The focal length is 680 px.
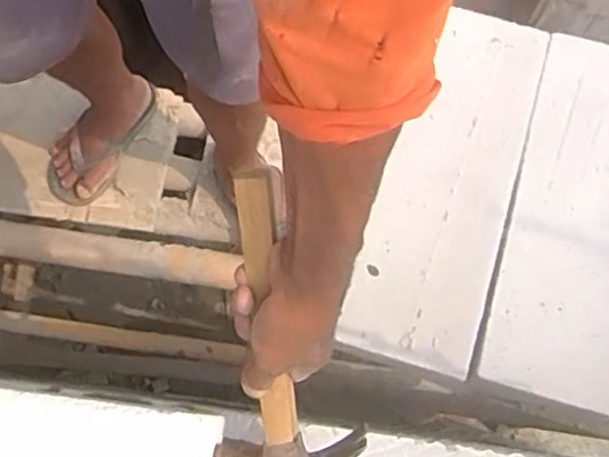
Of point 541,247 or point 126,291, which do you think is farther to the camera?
point 126,291

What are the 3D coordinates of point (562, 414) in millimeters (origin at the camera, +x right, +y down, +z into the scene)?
(525, 377, 1361)

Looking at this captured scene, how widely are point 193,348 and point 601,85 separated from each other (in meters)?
1.016

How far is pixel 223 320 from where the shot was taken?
2.510 meters

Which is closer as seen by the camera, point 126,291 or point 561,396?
point 561,396

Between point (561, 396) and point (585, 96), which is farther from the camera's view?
point (585, 96)

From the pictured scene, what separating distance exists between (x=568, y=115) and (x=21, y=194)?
2.897 ft

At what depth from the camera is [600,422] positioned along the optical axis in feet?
4.340

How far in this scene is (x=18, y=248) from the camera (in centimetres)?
110.5

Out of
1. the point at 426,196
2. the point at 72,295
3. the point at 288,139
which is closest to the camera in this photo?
the point at 288,139

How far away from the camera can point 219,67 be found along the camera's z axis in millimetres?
664

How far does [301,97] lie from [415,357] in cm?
68.7

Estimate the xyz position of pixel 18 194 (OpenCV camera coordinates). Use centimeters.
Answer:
(-46.0, -5.4, 110.6)

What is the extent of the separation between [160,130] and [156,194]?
0.115 metres

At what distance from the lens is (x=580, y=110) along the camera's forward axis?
1072 mm

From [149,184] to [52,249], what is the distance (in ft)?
0.611

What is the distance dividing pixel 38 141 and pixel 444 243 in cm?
69.5

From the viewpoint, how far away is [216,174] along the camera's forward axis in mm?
1093

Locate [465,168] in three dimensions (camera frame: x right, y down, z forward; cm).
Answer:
(24.4, -9.1, 103.1)

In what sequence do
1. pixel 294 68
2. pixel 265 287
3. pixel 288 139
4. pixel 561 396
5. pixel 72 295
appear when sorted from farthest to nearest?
pixel 72 295 → pixel 561 396 → pixel 265 287 → pixel 288 139 → pixel 294 68

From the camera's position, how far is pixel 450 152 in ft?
3.425

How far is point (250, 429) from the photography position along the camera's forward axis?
600 mm

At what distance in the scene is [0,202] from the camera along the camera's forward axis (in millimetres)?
1101
